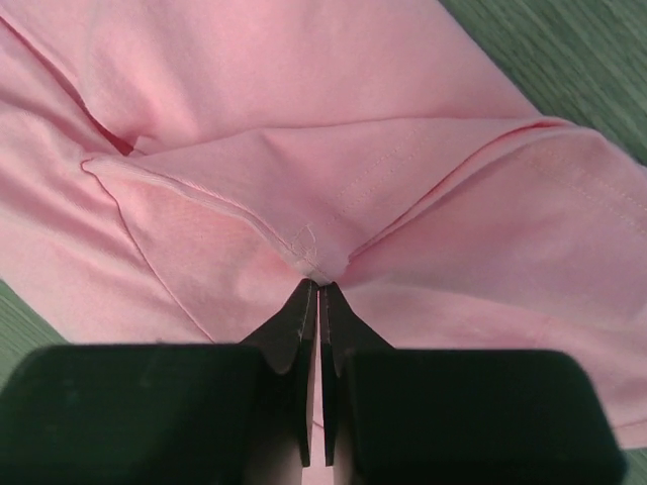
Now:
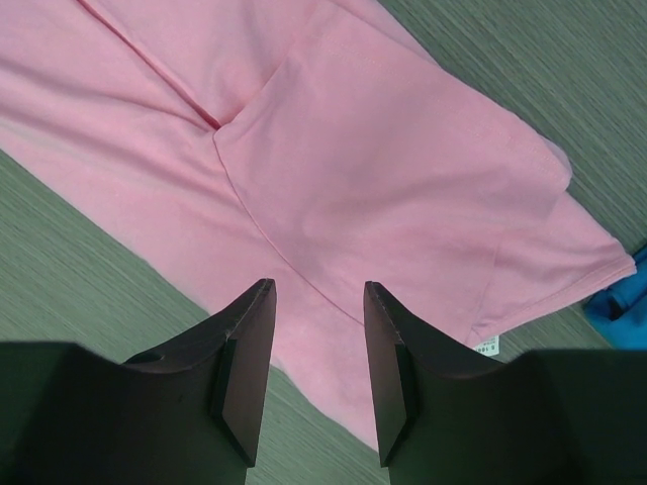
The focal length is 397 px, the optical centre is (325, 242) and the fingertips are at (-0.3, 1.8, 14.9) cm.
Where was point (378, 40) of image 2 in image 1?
out of view
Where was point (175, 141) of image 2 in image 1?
[42, 159]
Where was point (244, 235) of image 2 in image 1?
[147, 298]
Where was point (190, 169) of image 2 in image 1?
[64, 198]
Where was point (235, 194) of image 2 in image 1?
[128, 237]
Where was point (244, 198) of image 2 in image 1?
[143, 244]
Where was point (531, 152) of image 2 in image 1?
[621, 198]
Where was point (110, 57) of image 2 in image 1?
out of view
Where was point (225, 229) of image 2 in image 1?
[119, 287]
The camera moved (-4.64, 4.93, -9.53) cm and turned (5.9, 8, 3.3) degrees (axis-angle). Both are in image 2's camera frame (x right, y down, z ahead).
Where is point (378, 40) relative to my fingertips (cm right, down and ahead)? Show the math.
In image 1: out of view, so can't triangulate
Estimated depth ≈ 23.7 cm
Right of the camera = (x − centre x) × depth / focal length = (378 − 325) × 23.7 / 397 = 3.2 cm
Down from the camera = (y − centre y) × depth / focal length = (40 − 242) × 23.7 / 397 = -12.1 cm
Offset = (right, down, depth) − fingertips = (3.2, -12.1, 23.7) − (-0.3, 1.8, 14.9) = (3.5, -13.9, 8.8) cm
Between the fingers? no
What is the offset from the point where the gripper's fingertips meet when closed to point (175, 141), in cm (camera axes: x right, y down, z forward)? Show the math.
In image 1: (42, 159)
Lens distortion: small
With the camera's turn undone = (42, 159) rotated by (-5.9, -8, -3.3) degrees = (-50, 213)
Disparity in x = -50 − 175 = -225 px
Pixels from centre = -50 − 325 = -375 px
Depth = (focal length × move right − pixels from centre × move ahead) / disparity = (397 × (-4.64) − (-375) × (-9.53)) / (-225) = (-1842.08 − 3573.75) / (-225) = -5415.83 / (-225) = 24.1 cm
Right of the camera = (x − centre x) × depth / focal length = (175 − 325) × 24.1 / 397 = -9.1 cm
Down from the camera = (y − centre y) × depth / focal length = (141 − 242) × 24.1 / 397 = -6.1 cm
Offset = (right, down, depth) − fingertips = (-9.1, -6.1, 24.1) − (-0.3, 1.8, 14.9) = (-8.8, -7.9, 9.2) cm
Between the fingers? no
